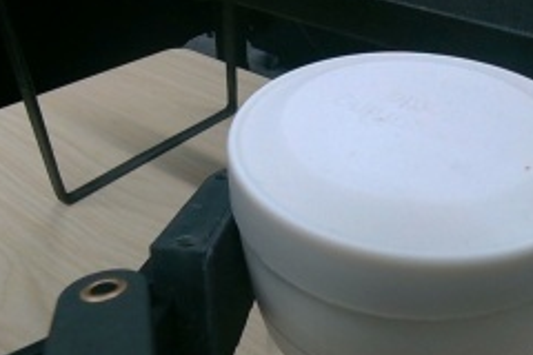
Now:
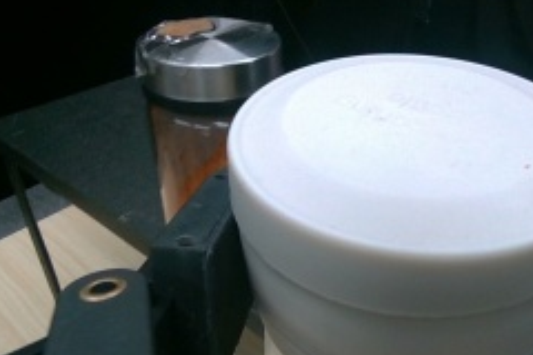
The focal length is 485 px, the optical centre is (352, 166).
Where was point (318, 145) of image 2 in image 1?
moved
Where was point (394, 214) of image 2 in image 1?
moved
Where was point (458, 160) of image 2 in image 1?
moved
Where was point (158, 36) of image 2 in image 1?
out of view
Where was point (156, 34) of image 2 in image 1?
out of view
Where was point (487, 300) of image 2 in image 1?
on the gripper
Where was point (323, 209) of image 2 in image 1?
moved
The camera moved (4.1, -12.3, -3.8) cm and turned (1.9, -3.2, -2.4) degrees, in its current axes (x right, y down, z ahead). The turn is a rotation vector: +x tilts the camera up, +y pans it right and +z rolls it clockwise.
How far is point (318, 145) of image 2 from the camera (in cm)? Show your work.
Same point in image 1: it moved, so can't triangulate
Depth ≈ 7.0 cm
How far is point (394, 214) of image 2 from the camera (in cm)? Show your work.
Same point in image 1: it moved, so can't triangulate
Depth ≈ 6.0 cm
